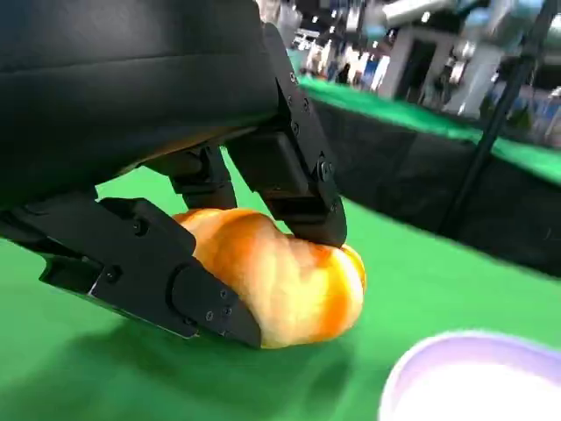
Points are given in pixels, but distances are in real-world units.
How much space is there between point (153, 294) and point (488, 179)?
28.63 inches

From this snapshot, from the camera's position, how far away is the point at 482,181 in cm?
67.6

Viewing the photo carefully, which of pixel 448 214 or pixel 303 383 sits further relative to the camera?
pixel 448 214

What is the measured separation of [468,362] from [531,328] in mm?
119

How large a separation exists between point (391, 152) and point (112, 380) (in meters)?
0.705

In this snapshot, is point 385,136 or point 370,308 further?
point 385,136

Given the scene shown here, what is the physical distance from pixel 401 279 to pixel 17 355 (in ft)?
0.830

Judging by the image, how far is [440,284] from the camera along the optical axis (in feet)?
0.966

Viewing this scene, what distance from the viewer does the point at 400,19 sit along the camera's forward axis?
4.728ft

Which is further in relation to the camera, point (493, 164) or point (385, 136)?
point (385, 136)

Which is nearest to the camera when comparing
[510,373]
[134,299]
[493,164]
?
[134,299]

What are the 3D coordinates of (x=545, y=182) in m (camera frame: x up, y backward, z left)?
(0.053, -0.625, -0.477)

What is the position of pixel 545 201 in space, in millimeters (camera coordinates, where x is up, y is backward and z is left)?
(19, -631, -481)

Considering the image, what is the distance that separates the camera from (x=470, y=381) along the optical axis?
0.588 ft

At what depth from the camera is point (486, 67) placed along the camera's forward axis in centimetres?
124.8

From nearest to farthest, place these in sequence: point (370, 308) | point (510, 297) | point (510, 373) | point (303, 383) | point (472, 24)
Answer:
1. point (303, 383)
2. point (510, 373)
3. point (370, 308)
4. point (510, 297)
5. point (472, 24)

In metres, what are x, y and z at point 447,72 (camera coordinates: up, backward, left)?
(0.523, -1.280, -0.607)

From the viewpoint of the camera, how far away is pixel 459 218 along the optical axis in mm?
714

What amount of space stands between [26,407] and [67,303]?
0.191 feet

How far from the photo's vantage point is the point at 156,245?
0.298 ft

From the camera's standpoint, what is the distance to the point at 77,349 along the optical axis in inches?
6.04

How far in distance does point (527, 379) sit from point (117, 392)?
0.683ft

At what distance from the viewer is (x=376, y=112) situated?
30.02 inches
